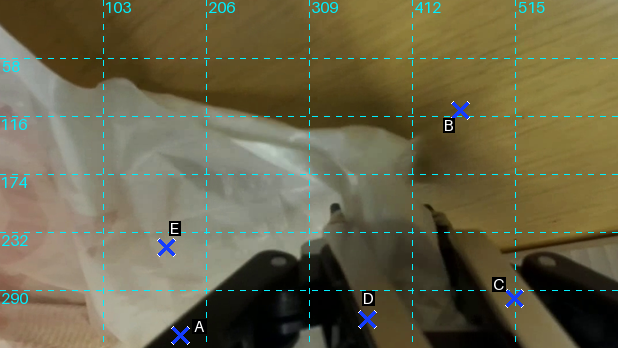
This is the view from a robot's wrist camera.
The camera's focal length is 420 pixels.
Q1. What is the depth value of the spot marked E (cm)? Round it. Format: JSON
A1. {"estimate_cm": 22}

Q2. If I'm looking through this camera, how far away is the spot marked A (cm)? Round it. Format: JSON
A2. {"estimate_cm": 9}

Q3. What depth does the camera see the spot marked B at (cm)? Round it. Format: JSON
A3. {"estimate_cm": 15}

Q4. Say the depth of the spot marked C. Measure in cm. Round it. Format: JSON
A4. {"estimate_cm": 10}

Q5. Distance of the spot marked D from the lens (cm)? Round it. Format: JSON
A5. {"estimate_cm": 9}

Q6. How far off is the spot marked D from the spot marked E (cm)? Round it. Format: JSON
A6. {"estimate_cm": 16}

